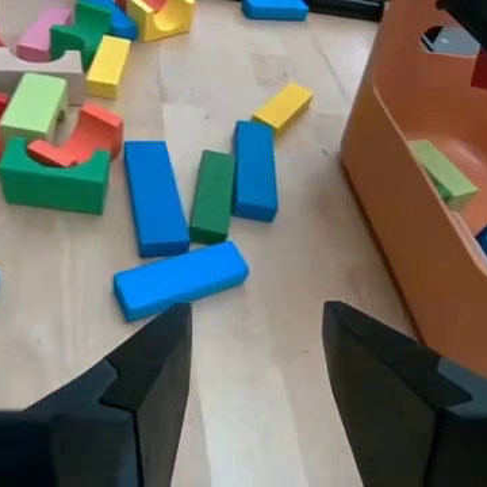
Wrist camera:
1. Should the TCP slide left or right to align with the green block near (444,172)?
Right.
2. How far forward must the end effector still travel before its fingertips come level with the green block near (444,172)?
22.5 centimeters.
